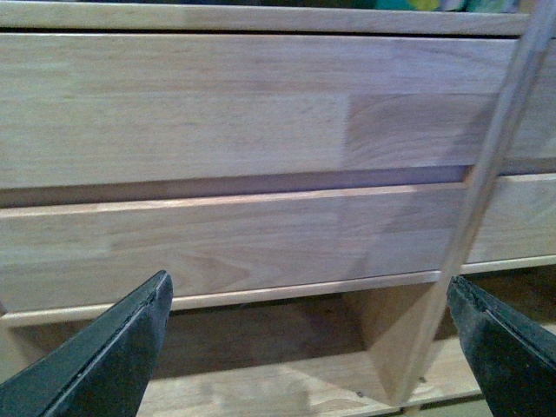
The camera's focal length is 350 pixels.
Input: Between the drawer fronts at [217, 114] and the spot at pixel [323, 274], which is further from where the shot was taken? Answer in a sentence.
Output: Of the two, the spot at pixel [323, 274] and the drawer fronts at [217, 114], the farther is the spot at pixel [323, 274].
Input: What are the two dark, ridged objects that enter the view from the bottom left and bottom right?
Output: They appear to be the fingers of the gripper.
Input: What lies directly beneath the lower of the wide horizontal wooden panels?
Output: An open wooden compartment lies beneath the lower panel.
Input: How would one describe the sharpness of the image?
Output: Somewhat soft and blurry.
